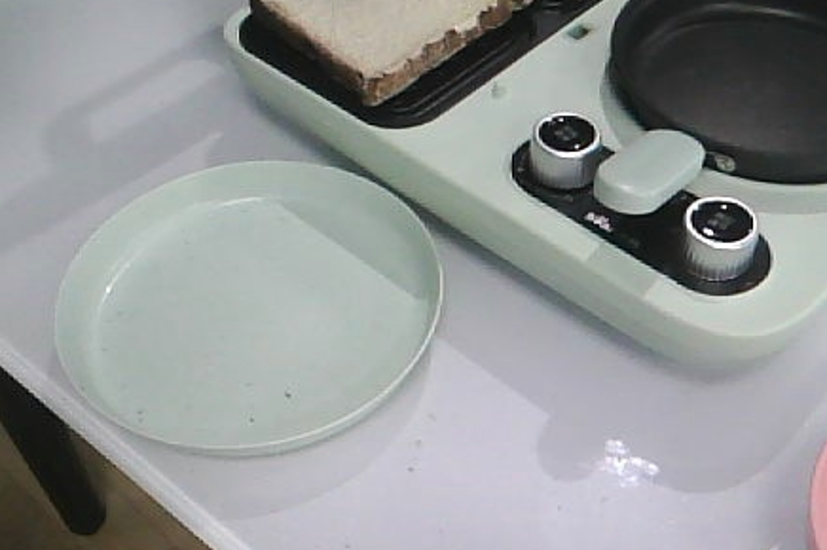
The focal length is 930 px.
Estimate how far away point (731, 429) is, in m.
0.436
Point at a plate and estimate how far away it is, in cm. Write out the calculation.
Position in the image: (251, 306)
Opposite edges: (57, 308), (439, 308)
Apparent span = 439 - 57 = 382 px
Physical span ~ 18.4 cm
Depth = focal length * physical span / apparent span = 930 * 18.4 / 382 = 44.8 cm
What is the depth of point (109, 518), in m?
1.347
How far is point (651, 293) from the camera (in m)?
0.404
